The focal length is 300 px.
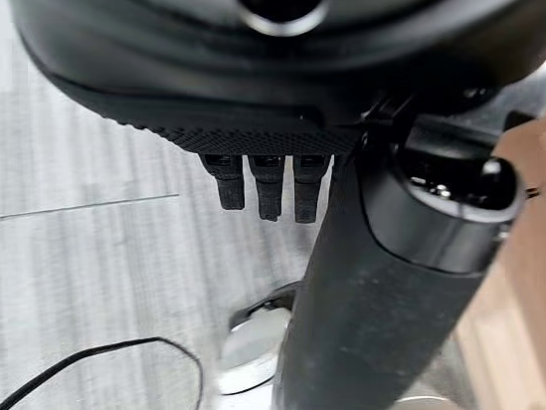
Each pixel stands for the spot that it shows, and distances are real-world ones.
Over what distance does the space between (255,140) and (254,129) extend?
0.55 inches

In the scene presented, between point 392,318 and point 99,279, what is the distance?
1.998 ft

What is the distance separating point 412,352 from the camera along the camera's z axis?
61 millimetres

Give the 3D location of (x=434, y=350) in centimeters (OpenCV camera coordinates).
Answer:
(3.4, 3.1, 6.1)

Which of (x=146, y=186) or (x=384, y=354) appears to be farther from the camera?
(x=146, y=186)

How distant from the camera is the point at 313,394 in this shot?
80mm

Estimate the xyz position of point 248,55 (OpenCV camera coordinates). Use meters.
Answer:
(-0.004, -0.023, 0.047)

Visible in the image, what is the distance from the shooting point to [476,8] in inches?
1.44

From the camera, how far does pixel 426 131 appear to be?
5.1cm

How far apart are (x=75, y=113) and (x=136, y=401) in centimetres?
54.1

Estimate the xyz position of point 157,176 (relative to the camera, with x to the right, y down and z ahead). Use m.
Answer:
(-0.225, -0.055, 0.616)

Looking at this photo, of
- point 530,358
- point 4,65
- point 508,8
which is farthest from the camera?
point 4,65

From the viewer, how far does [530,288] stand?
54.7 cm

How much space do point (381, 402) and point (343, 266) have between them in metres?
0.040

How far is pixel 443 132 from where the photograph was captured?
50 millimetres

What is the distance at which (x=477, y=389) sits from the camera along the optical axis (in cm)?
56.0

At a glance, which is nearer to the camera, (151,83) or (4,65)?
(151,83)

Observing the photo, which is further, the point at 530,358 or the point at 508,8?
the point at 530,358

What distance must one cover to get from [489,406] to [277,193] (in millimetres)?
683

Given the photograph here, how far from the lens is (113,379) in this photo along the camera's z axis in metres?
0.520

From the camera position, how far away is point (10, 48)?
2.137ft

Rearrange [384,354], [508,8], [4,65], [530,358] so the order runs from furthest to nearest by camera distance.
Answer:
1. [4,65]
2. [530,358]
3. [384,354]
4. [508,8]

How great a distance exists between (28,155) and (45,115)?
0.278 feet
